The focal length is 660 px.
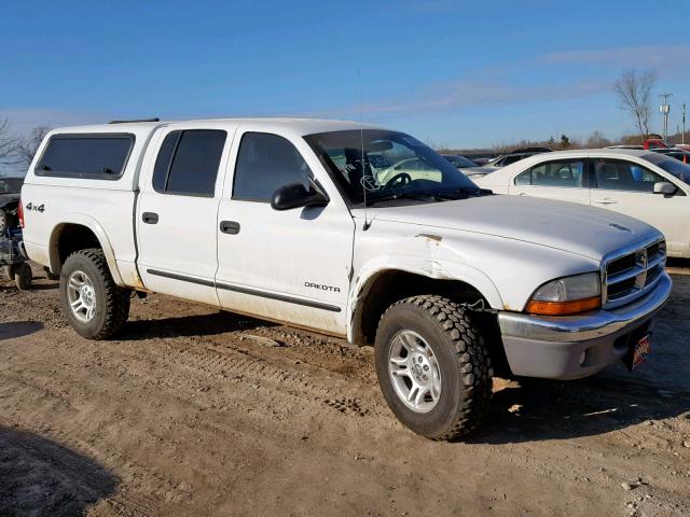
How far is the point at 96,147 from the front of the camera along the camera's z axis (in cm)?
620

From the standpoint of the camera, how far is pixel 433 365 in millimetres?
3867

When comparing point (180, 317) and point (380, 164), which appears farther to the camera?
point (180, 317)

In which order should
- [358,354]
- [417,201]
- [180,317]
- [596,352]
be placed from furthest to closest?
1. [180,317]
2. [358,354]
3. [417,201]
4. [596,352]

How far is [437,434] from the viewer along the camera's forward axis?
383 centimetres

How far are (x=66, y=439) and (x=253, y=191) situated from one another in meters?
2.08

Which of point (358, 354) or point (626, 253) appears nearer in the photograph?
point (626, 253)

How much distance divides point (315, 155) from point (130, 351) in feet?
8.83

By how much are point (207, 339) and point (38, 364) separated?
1447 mm

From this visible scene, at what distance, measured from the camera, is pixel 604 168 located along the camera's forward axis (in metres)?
8.75

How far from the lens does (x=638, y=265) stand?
3971mm

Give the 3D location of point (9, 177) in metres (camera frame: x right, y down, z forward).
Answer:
(-6.90, -1.67, 13.55)

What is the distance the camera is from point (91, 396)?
484 cm

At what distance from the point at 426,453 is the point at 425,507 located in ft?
1.79

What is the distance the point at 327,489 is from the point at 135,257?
9.98ft

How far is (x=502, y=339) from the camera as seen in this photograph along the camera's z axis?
362 cm

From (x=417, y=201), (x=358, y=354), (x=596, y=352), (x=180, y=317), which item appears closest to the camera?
(x=596, y=352)

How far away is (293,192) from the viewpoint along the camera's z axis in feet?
14.1

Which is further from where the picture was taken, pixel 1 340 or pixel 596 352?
pixel 1 340

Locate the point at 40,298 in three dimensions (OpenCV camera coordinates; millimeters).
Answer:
(-3832, 509, 8305)

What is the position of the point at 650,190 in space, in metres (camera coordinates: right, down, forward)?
(3.90, -0.87, 8.43)

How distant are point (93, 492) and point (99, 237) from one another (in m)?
2.94

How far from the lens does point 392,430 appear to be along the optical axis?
4102 millimetres
